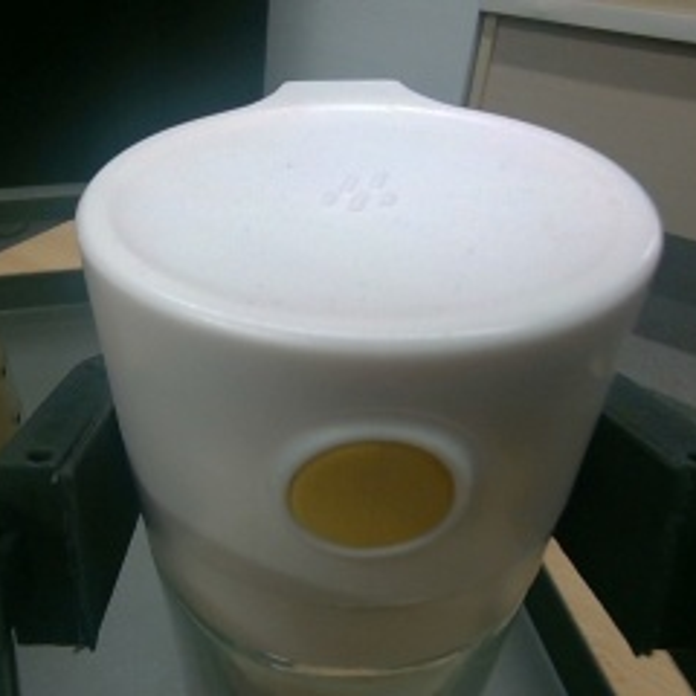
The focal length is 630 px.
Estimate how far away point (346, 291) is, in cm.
4.4
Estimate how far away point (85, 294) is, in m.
0.276
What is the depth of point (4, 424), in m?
0.192
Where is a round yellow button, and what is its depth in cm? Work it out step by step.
Pixel: (372, 488)
Endpoints: (288, 494), (453, 494)
Size in pixels = 453 - 288 = 165 px
Actual size ≈ 1.3 cm
Depth = focal length · actual size / size in pixels = 630 · 1.3 / 165 = 5.0 cm
